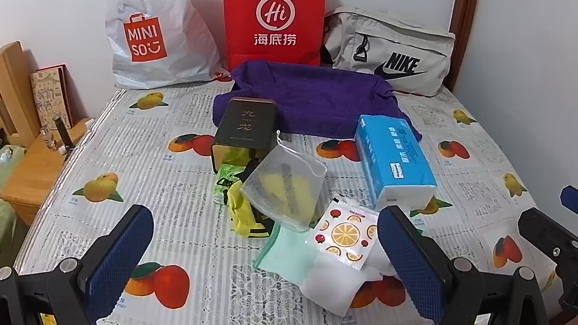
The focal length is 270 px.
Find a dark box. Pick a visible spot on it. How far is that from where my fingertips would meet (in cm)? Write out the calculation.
Where the fingertips would meet: pixel (265, 200), depth ≈ 13.1 cm
Dark box: pixel (247, 135), depth ≈ 36.0 cm
Ahead = object depth - fingertip depth = 36.0 - 13.1 = 22.9 cm
Right of the fingertips ≈ -2.5 cm
Down from the fingertips ≈ -2.8 cm
Total distance = √(ahead² + right² + down²) = √(22.9² + (-2.5)² + (-2.8)²) = 23.2 cm
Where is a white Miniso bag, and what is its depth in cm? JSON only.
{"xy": [162, 43], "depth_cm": 48.7}
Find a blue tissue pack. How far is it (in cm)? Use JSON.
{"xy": [400, 177], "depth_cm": 31.2}
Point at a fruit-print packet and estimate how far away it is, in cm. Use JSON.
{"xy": [347, 230], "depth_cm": 25.3}
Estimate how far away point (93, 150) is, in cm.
40.7
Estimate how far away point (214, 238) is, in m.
0.30
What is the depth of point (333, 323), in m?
0.22
